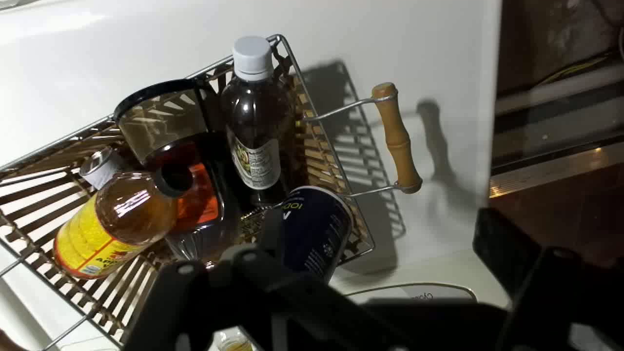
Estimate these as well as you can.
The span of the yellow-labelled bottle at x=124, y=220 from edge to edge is 0.07 metres.
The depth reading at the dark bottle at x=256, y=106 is 0.30 metres.
